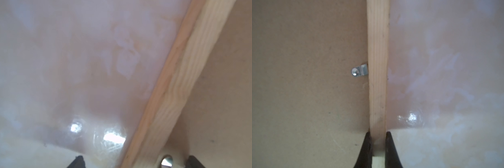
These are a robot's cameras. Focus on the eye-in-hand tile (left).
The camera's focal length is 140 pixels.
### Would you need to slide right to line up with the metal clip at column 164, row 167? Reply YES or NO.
YES

